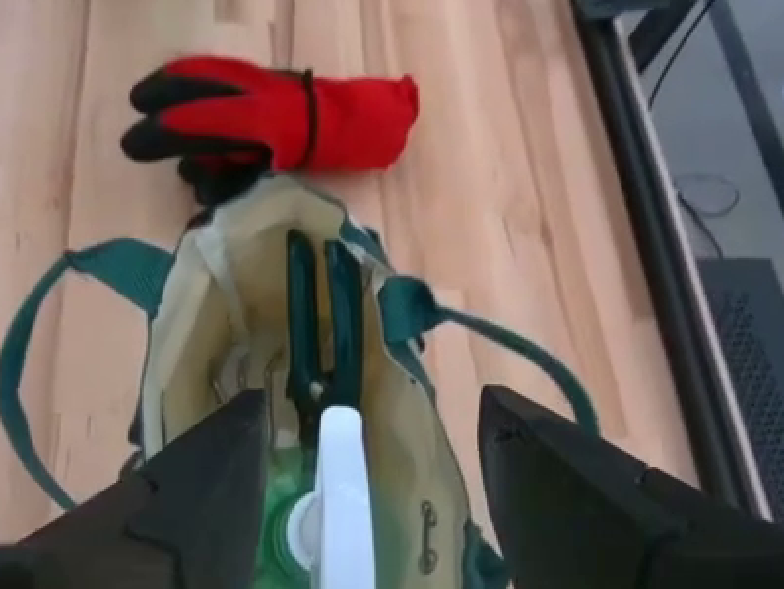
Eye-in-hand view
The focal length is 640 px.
(1) Pulling the red-and-black glove toward the side edge of the photo it's closest to: right or left?
Solution: left
(2) If the wrist turned the camera toward the red-and-black glove, would it be turning right or left?
Solution: left
